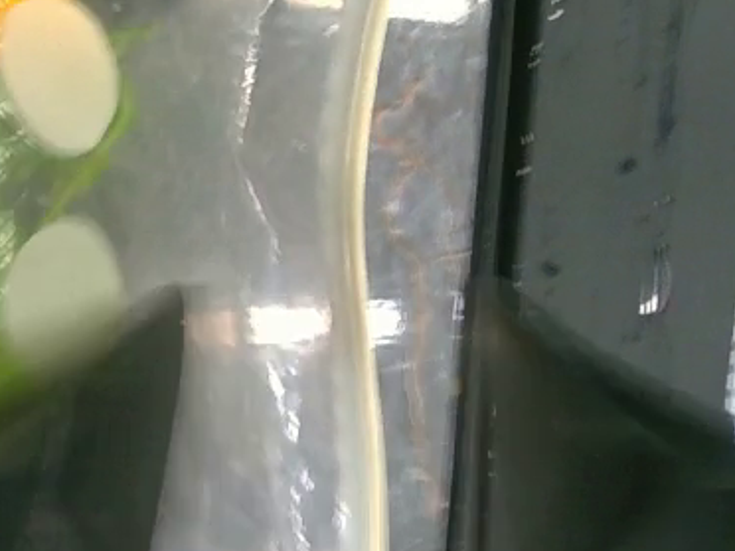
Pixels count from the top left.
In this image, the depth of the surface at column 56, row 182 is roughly 0.136 m.
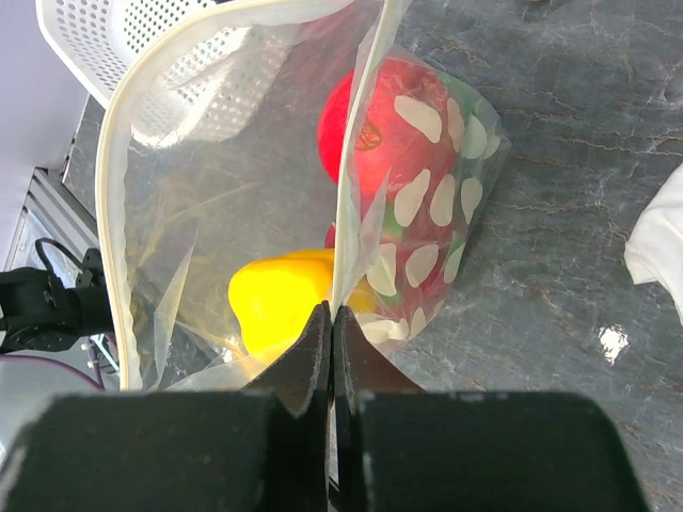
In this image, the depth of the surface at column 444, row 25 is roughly 0.337 m.
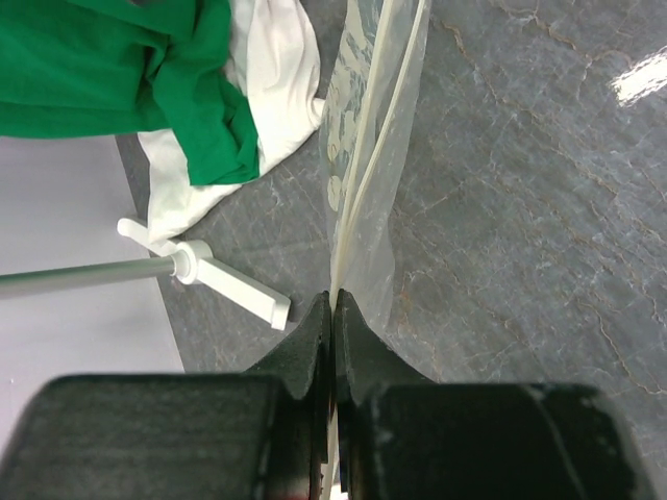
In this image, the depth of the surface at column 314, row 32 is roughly 0.392 m.
